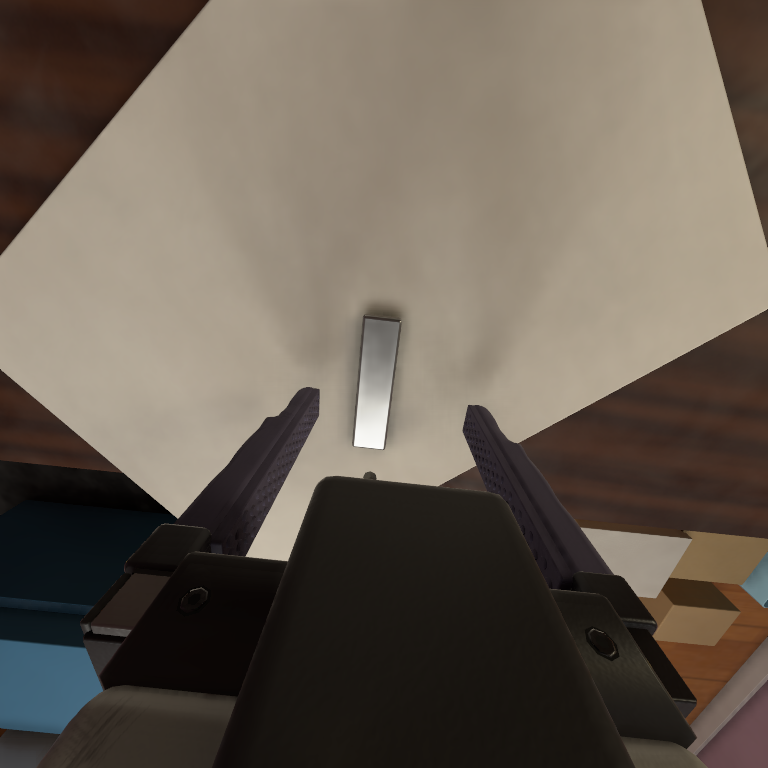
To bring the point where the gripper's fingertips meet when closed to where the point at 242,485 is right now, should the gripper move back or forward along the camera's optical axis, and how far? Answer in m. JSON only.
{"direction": "back", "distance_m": 0.079}

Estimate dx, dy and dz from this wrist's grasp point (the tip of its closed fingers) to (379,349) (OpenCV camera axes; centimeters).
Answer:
(-0.7, -3.4, 0.3)

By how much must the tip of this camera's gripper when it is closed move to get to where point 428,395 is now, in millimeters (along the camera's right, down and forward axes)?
(23, -7, 20)

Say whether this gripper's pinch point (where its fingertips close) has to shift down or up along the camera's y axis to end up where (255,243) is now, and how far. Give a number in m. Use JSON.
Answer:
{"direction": "up", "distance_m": 0.089}

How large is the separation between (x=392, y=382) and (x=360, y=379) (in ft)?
0.06

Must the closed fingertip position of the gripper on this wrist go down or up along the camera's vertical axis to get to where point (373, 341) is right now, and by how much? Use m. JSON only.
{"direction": "up", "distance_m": 0.038}

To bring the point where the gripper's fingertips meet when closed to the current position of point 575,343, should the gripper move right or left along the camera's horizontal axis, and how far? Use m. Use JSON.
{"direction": "right", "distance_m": 0.106}

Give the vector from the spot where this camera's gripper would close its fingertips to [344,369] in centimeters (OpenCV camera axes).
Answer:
(-2.9, -2.3, 1.6)

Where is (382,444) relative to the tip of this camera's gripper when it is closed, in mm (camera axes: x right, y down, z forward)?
(-6, 24, 25)

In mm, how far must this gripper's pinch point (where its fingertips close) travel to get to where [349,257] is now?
86

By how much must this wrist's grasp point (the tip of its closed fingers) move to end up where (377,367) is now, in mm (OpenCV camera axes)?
(-8, -24, 6)

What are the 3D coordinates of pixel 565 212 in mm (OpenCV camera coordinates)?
(91, -86, 151)

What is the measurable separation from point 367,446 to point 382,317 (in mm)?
82

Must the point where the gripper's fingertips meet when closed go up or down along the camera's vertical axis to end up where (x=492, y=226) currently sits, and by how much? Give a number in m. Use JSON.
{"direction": "up", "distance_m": 0.095}

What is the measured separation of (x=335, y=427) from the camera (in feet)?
0.65

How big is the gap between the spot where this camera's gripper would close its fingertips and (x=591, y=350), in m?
0.12

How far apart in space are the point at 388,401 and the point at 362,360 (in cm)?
3.0

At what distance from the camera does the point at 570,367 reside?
179 millimetres

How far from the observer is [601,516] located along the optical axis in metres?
0.23

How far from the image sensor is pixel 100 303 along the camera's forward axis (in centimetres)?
17.4
